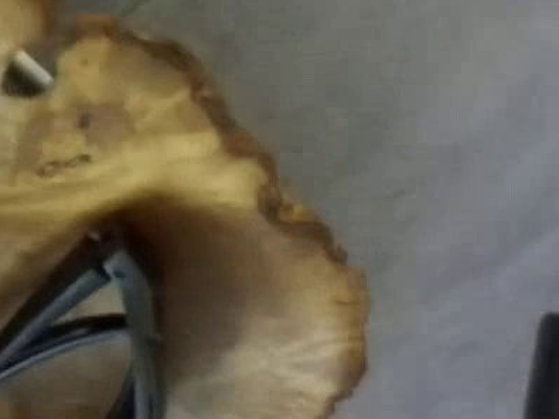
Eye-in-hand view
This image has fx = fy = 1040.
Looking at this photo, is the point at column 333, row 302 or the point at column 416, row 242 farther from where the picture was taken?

The point at column 416, row 242

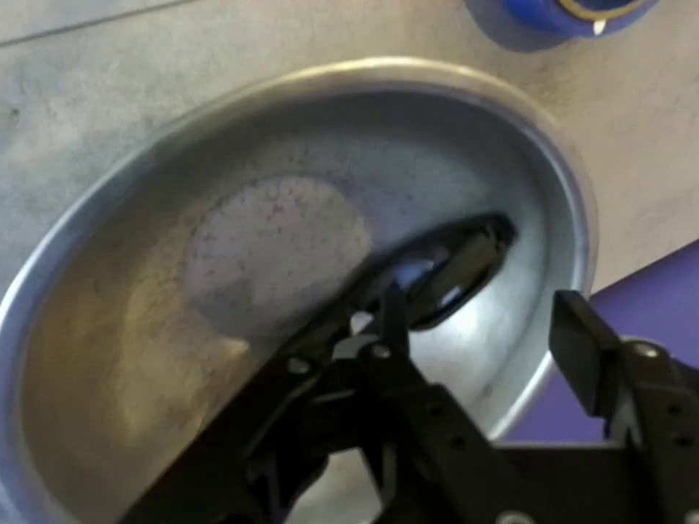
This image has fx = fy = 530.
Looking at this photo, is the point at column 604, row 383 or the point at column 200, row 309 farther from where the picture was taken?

The point at column 200, row 309

